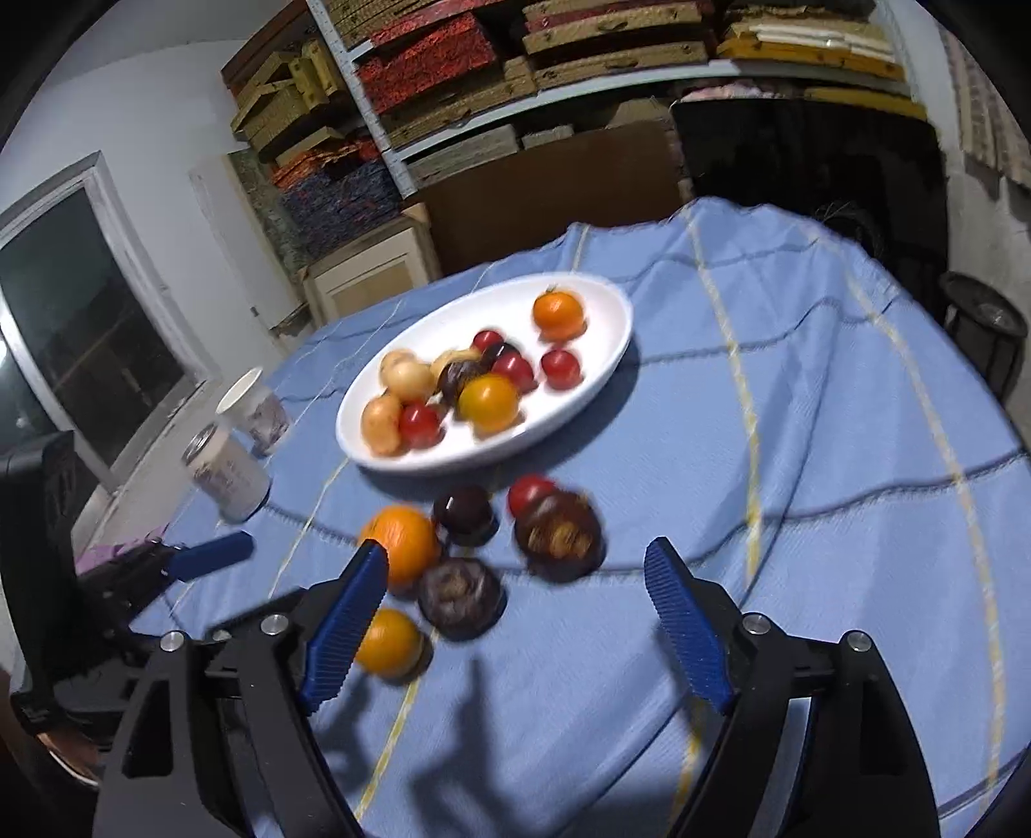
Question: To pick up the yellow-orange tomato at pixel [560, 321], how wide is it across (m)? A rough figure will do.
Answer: 0.04

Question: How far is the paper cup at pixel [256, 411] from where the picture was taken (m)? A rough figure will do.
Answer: 0.37

